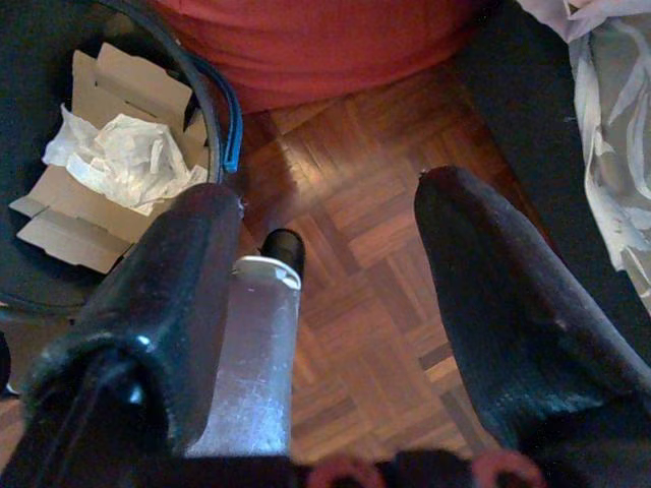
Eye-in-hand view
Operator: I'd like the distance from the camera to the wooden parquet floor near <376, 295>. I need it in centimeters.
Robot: 64.3
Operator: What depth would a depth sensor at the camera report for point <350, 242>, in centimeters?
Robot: 64.0
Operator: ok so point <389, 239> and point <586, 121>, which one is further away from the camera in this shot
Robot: point <389, 239>
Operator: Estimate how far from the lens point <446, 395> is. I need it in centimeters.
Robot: 64.7
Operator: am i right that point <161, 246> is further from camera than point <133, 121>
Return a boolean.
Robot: False
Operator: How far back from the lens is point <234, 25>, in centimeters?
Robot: 39.1
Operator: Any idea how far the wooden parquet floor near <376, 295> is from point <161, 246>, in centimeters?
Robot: 59.5
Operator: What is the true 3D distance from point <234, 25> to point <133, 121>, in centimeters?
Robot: 19.0
